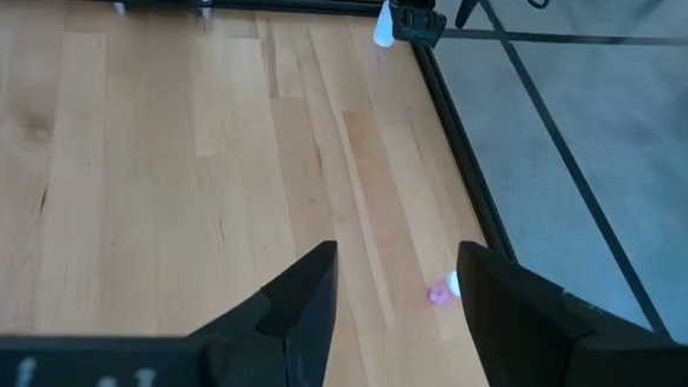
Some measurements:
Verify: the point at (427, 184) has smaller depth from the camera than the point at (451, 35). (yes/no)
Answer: yes
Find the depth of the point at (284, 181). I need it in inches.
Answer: ~18.1 in
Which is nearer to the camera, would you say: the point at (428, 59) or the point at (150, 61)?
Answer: the point at (150, 61)
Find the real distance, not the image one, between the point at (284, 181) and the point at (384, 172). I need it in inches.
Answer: ~5.2 in
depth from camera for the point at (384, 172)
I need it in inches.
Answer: ~19.6 in
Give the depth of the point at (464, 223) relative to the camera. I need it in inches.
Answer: ~19.3 in
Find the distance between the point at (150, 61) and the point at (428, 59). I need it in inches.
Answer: ~15.7 in
